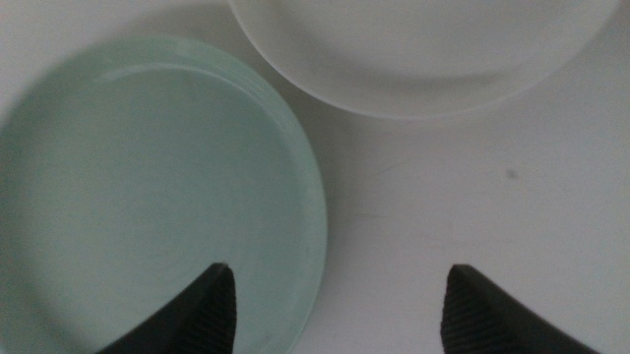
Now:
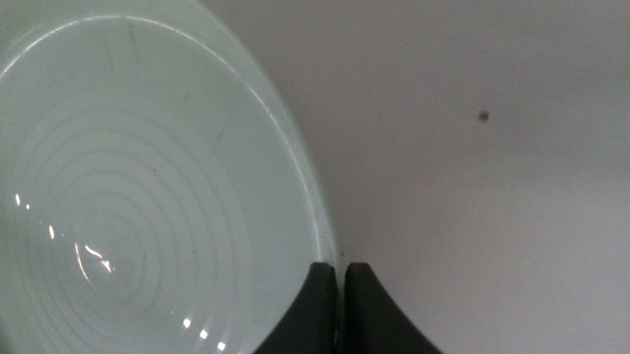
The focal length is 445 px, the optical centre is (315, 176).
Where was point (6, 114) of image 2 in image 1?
out of view
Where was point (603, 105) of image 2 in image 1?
out of view
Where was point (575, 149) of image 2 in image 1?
out of view
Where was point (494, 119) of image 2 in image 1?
out of view
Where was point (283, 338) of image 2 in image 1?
on the gripper
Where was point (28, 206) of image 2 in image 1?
out of view
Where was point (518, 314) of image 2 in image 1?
out of view
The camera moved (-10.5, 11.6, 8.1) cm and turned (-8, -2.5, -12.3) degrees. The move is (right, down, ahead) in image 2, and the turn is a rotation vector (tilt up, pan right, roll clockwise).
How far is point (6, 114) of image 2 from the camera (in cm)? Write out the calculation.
In image 1: out of view, so can't triangulate
Estimated depth ≈ 18.9 cm
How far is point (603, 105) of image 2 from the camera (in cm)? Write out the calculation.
In image 1: out of view, so can't triangulate
Estimated depth ≈ 15.0 cm
